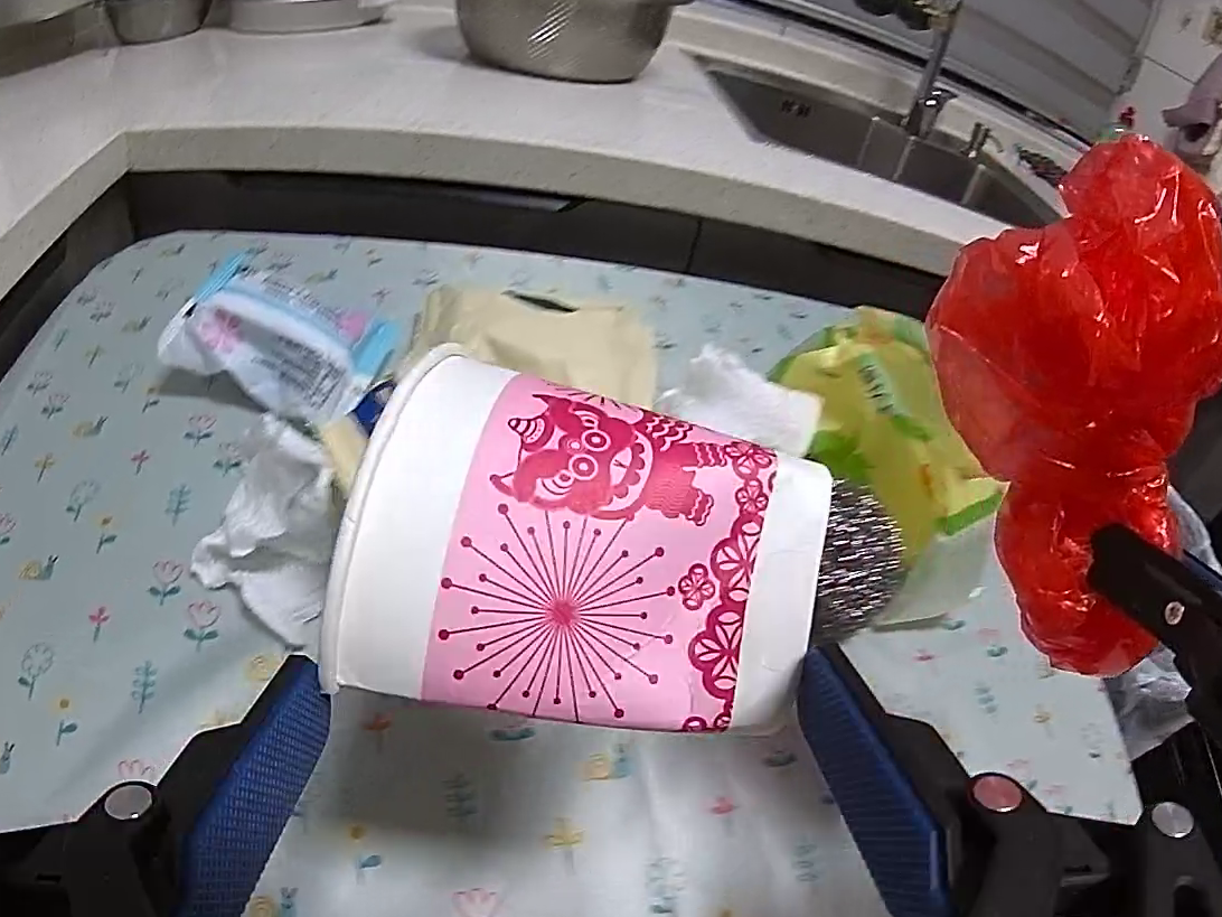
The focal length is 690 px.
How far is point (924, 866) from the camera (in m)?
0.065
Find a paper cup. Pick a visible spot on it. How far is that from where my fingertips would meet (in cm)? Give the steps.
Where the fingertips would meet: pixel (555, 646), depth ≈ 13.1 cm
Paper cup: pixel (538, 545), depth ≈ 11.5 cm
Forward = object depth − fingertip depth = 11.5 − 13.1 = -1.6 cm
Right of the fingertips ≈ -0.3 cm
Down from the fingertips ≈ -2.2 cm
Distance = √(forward² + right² + down²) = √((-1.6)² + (-0.3)² + (-2.2)²) = 2.7 cm
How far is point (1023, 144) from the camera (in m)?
0.964
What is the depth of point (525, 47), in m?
0.593
